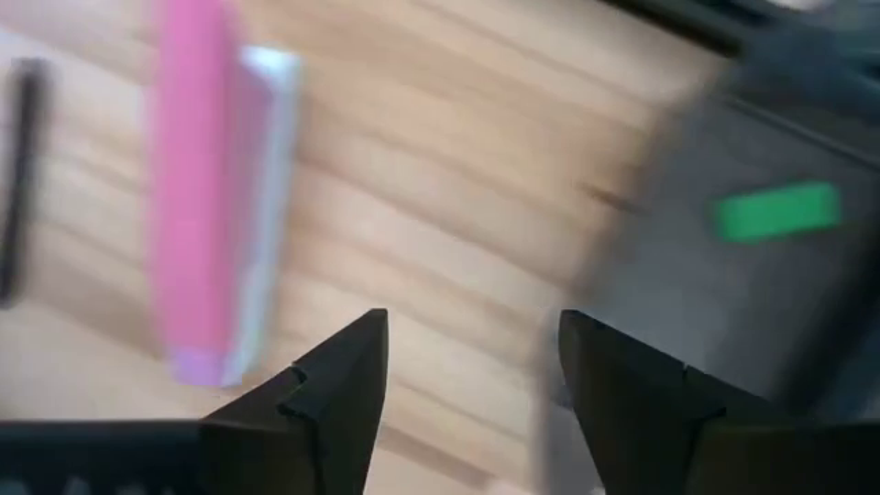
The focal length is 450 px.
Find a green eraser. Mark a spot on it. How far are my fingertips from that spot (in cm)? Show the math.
Where the fingertips would meet: pixel (479, 326), depth: about 10.9 cm
Green eraser: pixel (777, 213), depth: about 20.7 cm
Forward = object depth - fingertip depth = 20.7 - 10.9 = 9.8 cm
Right of the fingertips: about 14.9 cm
Down from the fingertips: about -3.6 cm
Distance = sqrt(forward^2 + right^2 + down^2) = sqrt(9.8^2 + 14.9^2 + (-3.6)^2) = 18.2 cm
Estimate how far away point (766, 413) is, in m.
0.061
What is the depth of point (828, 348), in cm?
21.6
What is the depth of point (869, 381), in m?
0.199
